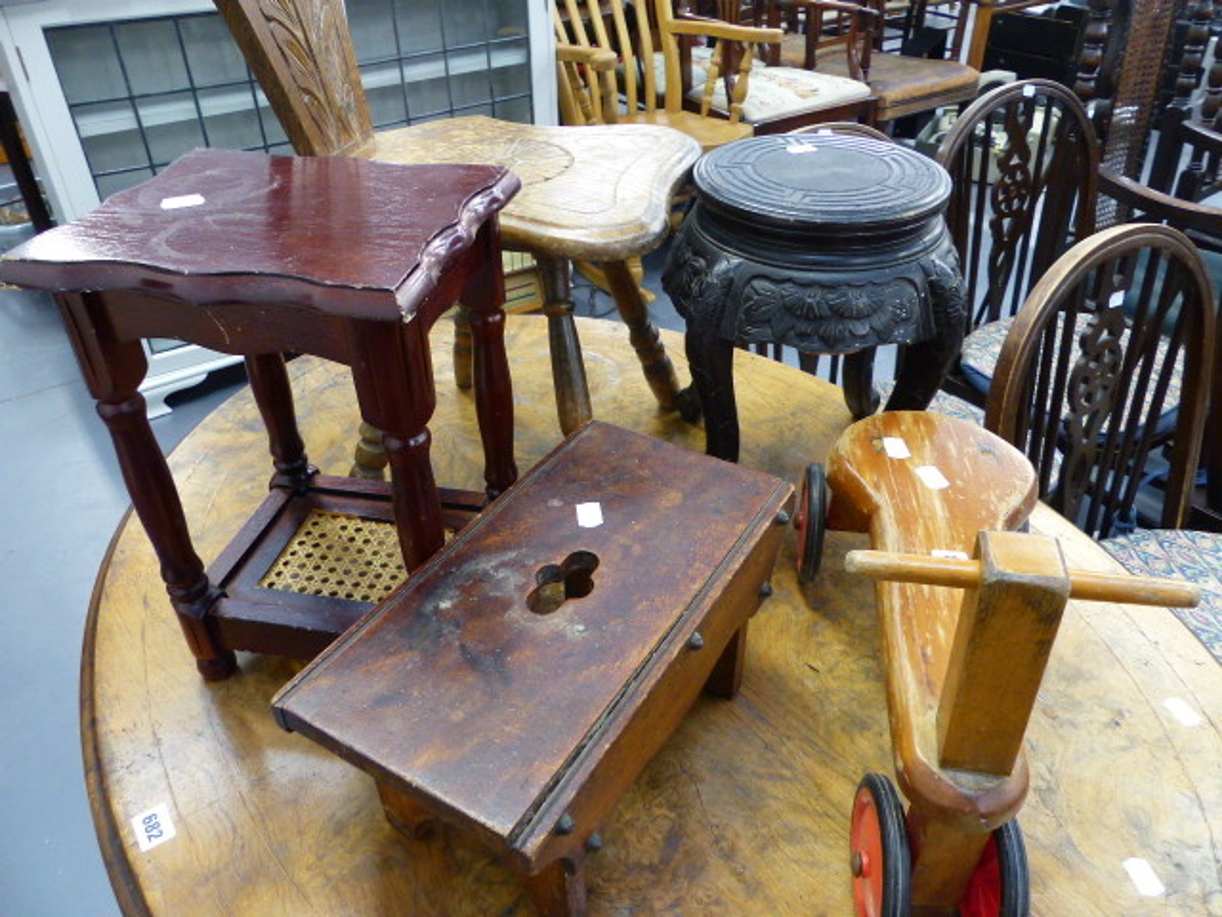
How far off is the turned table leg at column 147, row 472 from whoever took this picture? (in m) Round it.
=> ~1.2 m
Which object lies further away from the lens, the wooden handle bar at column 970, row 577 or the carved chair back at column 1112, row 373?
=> The carved chair back
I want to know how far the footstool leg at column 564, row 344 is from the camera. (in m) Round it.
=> ~1.5 m
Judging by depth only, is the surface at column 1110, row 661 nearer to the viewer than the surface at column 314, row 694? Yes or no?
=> No
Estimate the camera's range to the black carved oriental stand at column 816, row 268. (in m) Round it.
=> ~1.3 m
